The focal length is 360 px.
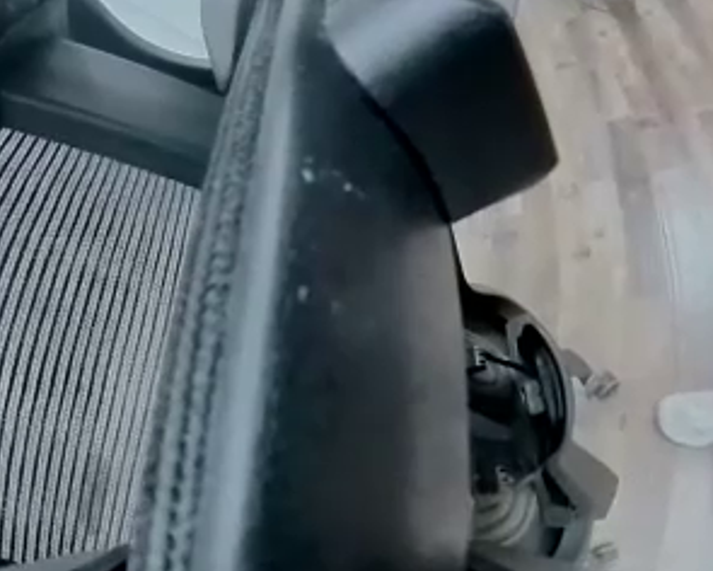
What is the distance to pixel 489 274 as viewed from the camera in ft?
3.74

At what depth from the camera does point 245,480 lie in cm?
6.3

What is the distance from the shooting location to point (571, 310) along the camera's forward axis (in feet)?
3.05

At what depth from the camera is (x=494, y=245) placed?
116.9 cm

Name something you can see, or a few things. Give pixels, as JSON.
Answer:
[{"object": "chair", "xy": [303, 376]}]

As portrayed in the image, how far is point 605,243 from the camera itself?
0.94 m

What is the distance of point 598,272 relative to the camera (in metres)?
0.92

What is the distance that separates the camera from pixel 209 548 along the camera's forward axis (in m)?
0.06
